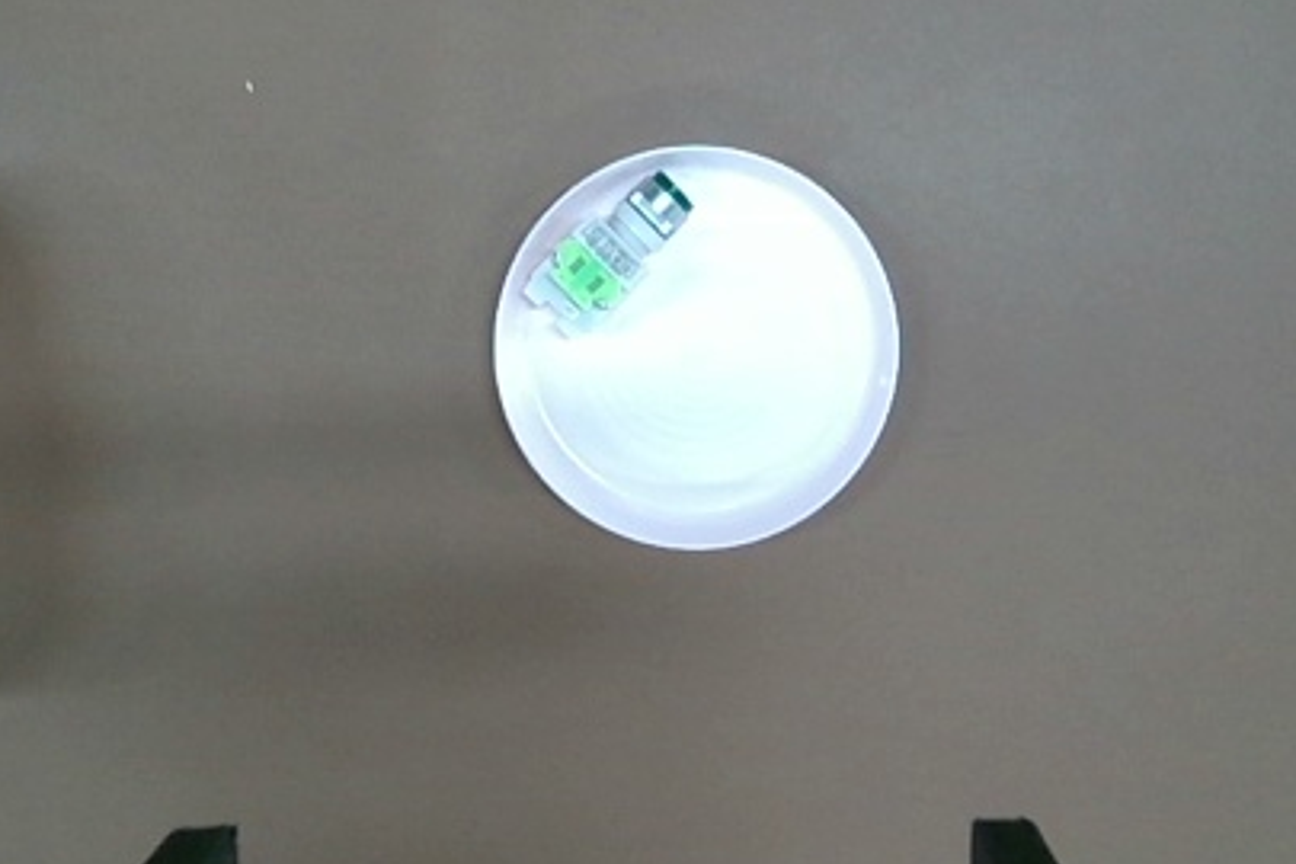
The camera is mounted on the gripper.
Could a parallel gripper set to 8.8 centimeters close around the pink plate? Write 1 for yes and 0 for no.
Answer:
0
How far away from the viewer does the pink plate sit in cm? Leave out the unit.
Answer:
58.0
